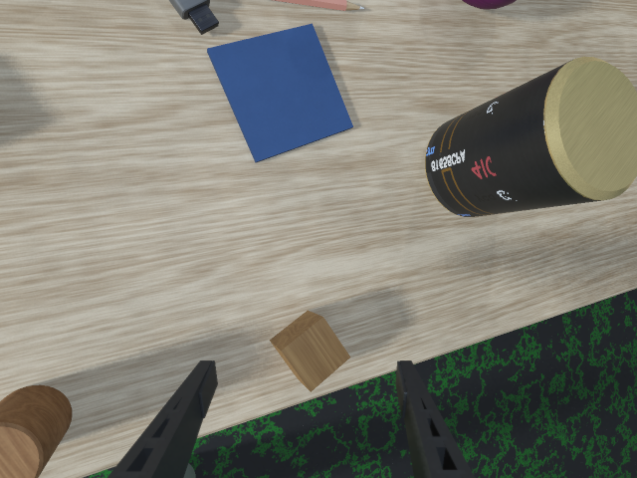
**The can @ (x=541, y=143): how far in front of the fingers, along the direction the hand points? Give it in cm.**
7.7cm

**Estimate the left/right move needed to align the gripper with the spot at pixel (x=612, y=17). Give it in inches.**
right by 10.6in

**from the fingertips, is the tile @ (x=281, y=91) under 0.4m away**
yes

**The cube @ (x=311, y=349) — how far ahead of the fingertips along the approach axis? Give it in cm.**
6.4cm

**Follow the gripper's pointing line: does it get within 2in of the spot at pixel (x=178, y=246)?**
no

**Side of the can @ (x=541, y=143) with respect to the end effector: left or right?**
right

